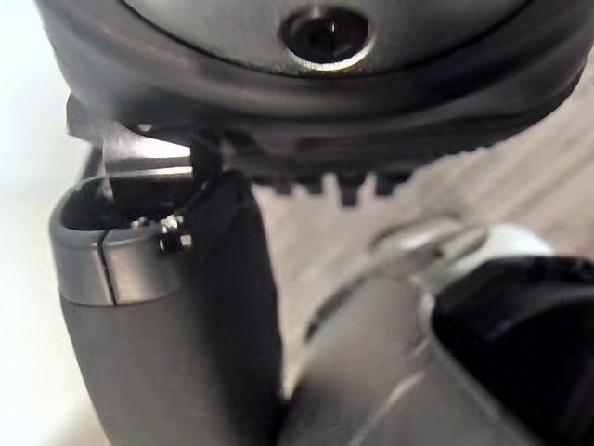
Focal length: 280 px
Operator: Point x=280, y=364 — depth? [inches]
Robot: Around 3.2 in.
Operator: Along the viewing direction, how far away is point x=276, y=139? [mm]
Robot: Around 61 mm.
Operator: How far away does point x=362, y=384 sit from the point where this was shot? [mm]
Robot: Around 92 mm.
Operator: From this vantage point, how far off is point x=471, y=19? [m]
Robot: Around 0.044 m.
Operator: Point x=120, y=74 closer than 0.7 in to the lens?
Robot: No.
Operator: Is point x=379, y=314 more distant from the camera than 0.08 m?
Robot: Yes.
